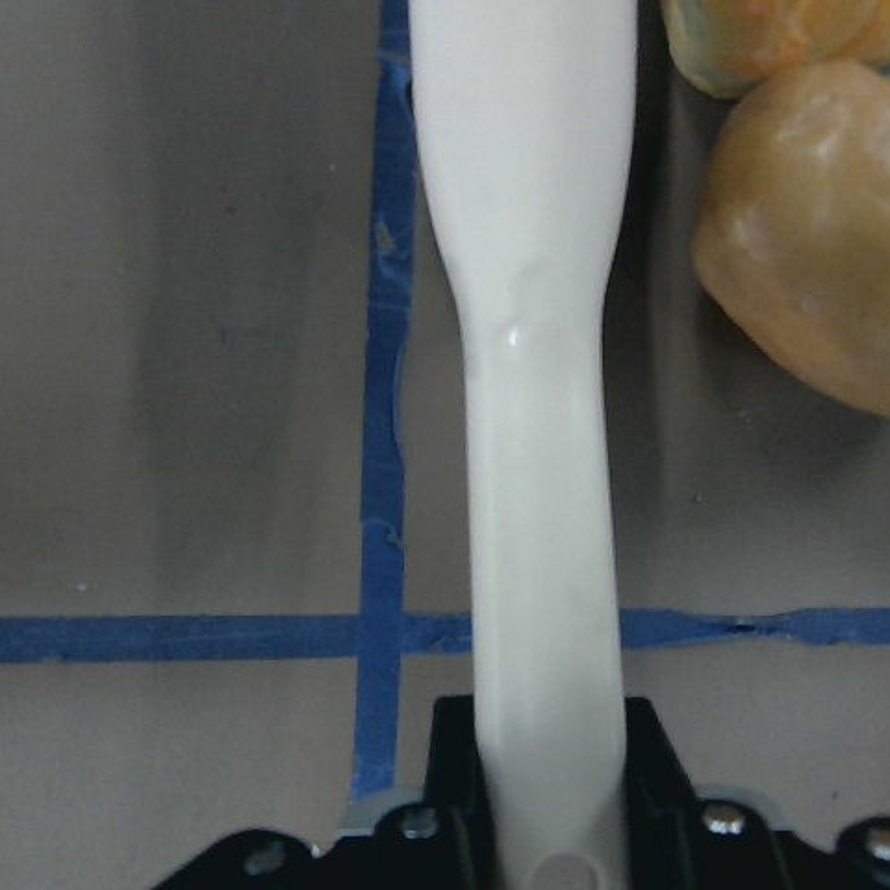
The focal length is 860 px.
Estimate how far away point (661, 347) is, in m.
0.214
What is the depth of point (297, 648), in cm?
19.8
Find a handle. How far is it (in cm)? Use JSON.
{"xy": [527, 466], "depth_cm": 14.3}
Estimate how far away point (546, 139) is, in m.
0.145
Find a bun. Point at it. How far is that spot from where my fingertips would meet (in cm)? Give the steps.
Where the fingertips would meet: pixel (542, 756), depth ≈ 16.0 cm
Bun: pixel (879, 243), depth ≈ 16.7 cm
Ahead = object depth − fingertip depth = 16.7 − 16.0 = 0.7 cm
Right of the fingertips ≈ 6.6 cm
Down from the fingertips ≈ -9.7 cm
Distance = √(ahead² + right² + down²) = √(0.7² + 6.6² + (-9.7)²) = 11.8 cm
